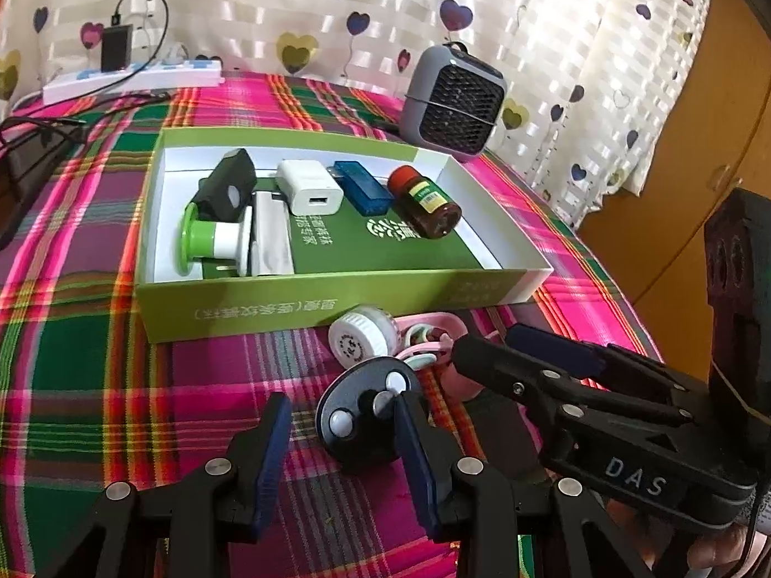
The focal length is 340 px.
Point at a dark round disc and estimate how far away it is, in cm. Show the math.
Location: (368, 419)
Opposite edges: (345, 469), (381, 356)
Apparent size = sqrt((381 - 345)**2 + (469 - 356)**2) = 119 px
Actual size ~ 4.4 cm
Distance = focal length * actual size / apparent size = 340 * 4.4 / 119 = 12.6 cm
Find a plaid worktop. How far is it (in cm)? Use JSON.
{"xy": [64, 380], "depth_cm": 10.4}
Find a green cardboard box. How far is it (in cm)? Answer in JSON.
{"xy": [285, 302], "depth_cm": 13.5}
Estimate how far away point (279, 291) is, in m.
0.13
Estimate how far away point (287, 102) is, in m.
0.36
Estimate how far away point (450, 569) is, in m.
0.10
